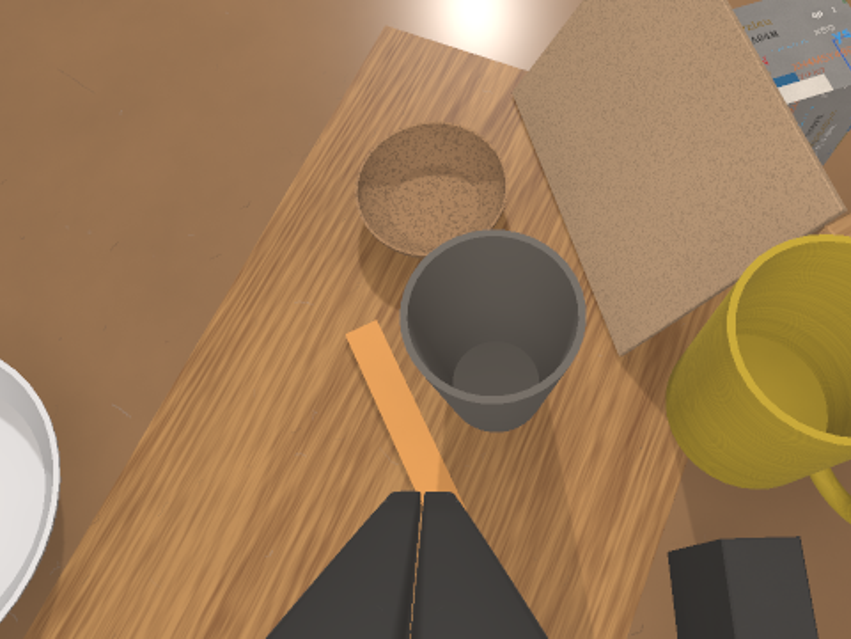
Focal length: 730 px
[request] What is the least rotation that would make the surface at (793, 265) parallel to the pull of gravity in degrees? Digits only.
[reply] 0
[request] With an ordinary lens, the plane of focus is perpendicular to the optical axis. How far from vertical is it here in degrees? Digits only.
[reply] 69
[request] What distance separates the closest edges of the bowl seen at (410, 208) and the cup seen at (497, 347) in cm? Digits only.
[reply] 4.2
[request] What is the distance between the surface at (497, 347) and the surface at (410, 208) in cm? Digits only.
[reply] 9.9
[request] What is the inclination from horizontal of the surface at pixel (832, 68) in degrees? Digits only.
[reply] 0
